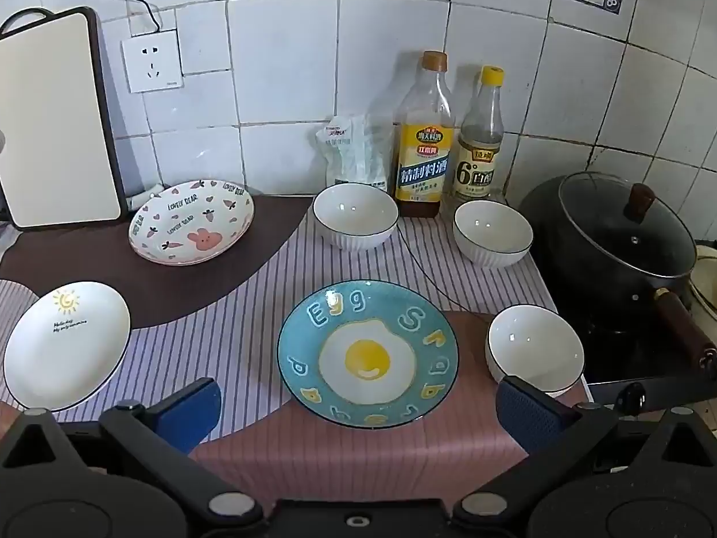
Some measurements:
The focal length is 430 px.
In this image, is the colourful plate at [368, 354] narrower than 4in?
No.
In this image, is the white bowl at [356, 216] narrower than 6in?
Yes.
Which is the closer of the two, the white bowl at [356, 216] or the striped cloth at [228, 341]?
The striped cloth.
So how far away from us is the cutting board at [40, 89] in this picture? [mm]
463mm.
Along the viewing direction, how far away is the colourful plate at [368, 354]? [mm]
491mm.
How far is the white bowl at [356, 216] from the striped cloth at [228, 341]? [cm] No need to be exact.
26cm.
